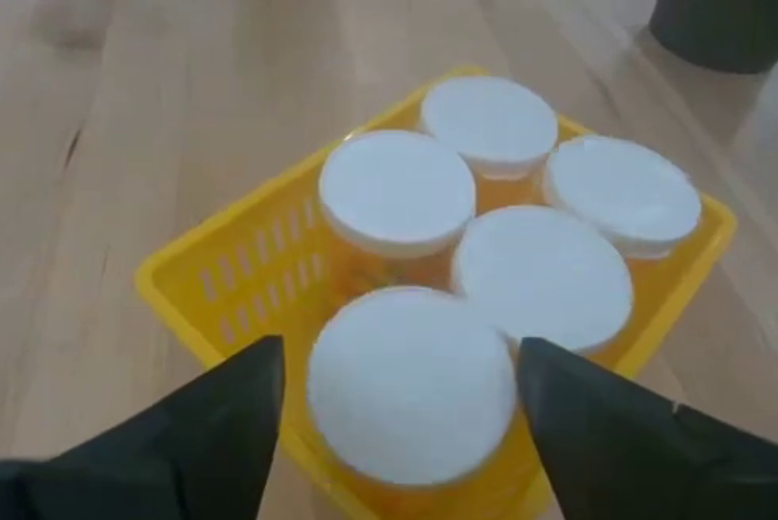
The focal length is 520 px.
<question>The white cap at (x=410, y=376) to the basket at (x=234, y=283), how far?
a. 74mm
b. 37mm</question>
<answer>a</answer>
<question>The white cap at (x=410, y=376) or the basket at (x=234, y=283): which one is nearer the camera?
a. the white cap
b. the basket</question>
<answer>a</answer>
<question>check: width of the white cap at (x=410, y=376) < 20mm?
a. Yes
b. No</question>
<answer>b</answer>
